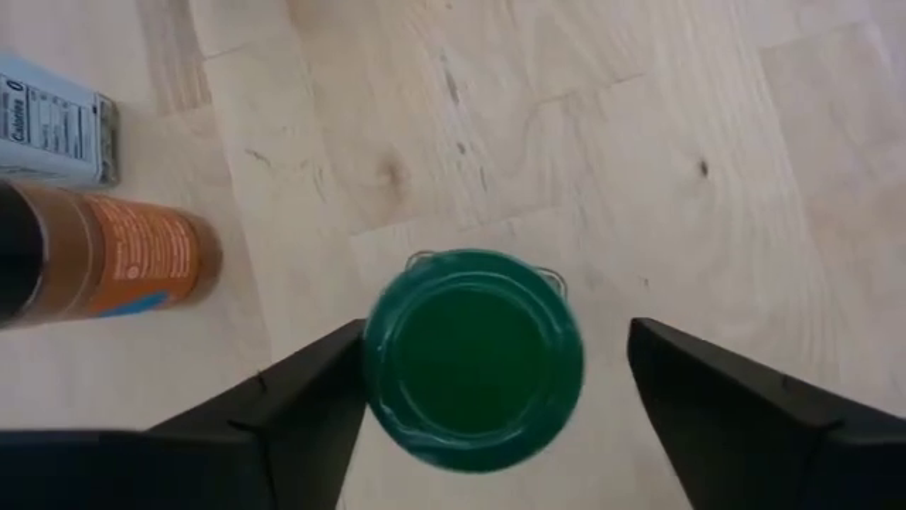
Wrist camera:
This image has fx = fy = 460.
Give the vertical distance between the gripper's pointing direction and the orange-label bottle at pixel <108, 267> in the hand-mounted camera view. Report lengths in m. up 0.002
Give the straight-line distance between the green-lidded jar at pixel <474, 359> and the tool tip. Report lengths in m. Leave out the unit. 0.025
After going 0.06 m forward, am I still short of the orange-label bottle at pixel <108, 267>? Nope
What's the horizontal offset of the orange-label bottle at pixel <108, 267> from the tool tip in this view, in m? left 0.123
